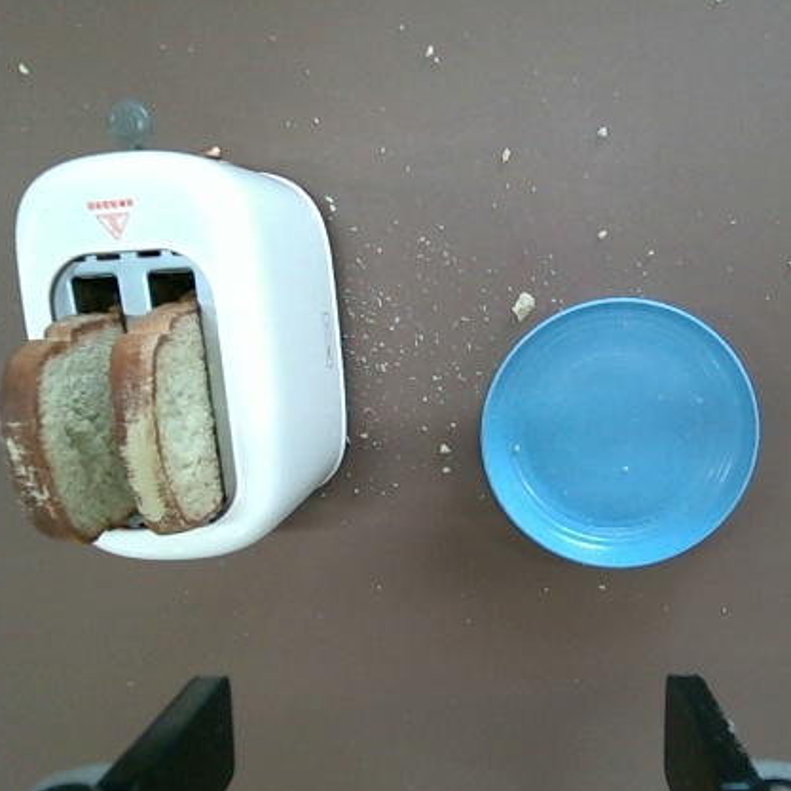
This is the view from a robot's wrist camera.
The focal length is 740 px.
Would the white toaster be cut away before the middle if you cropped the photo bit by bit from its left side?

yes

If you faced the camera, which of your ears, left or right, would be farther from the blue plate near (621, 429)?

right

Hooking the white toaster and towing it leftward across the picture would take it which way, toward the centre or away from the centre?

away from the centre

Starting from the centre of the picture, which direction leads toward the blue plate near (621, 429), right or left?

right

